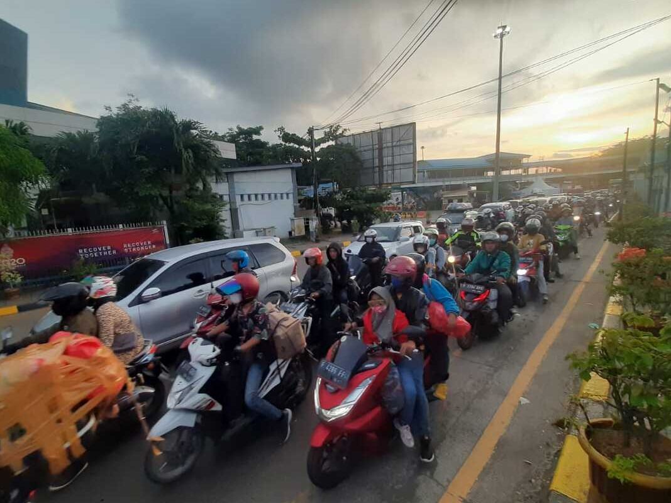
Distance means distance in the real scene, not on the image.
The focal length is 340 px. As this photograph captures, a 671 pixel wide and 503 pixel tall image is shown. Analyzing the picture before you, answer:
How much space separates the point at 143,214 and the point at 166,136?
3.21m

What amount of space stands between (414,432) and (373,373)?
0.75m

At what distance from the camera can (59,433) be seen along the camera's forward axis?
1982mm

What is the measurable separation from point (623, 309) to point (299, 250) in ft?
44.6

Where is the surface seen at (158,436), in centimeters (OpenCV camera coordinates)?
(-136, 141, 257)

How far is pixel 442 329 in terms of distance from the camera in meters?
3.20

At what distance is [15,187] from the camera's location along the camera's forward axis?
9094 millimetres

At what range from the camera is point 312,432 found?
132 inches

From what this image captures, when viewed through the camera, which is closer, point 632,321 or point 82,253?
point 632,321

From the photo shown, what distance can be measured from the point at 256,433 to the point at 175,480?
83cm

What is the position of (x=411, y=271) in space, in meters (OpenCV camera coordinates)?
(0.68, 0.18, 3.09)

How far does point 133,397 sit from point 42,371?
1.30 metres

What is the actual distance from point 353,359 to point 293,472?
3.67 feet

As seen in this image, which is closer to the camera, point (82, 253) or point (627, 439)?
point (627, 439)

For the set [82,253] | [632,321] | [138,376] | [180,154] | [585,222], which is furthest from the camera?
[585,222]

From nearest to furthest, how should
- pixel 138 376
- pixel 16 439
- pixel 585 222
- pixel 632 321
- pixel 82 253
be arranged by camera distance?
1. pixel 16 439
2. pixel 632 321
3. pixel 138 376
4. pixel 82 253
5. pixel 585 222

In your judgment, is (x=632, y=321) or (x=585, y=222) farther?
(x=585, y=222)

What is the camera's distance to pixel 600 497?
2060 millimetres

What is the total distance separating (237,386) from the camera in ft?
10.2

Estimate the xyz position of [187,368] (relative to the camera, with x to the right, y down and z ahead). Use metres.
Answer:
(-1.30, 1.03, 2.97)

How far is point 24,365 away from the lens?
186 cm

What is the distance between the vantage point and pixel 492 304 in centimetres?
517

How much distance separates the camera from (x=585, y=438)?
2101mm
